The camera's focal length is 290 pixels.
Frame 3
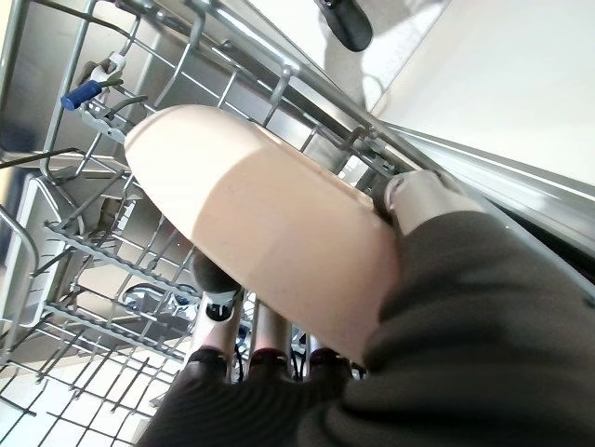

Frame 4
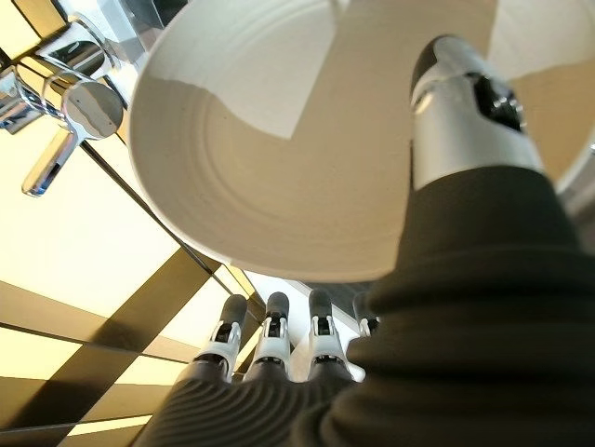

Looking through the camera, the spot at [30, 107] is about 26 cm away.
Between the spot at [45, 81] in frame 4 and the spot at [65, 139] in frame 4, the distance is 6 cm.
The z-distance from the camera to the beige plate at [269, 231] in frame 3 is 8 cm.
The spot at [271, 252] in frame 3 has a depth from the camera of 8 cm.
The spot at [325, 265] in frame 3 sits 8 cm from the camera.
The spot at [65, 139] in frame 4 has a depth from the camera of 23 cm.
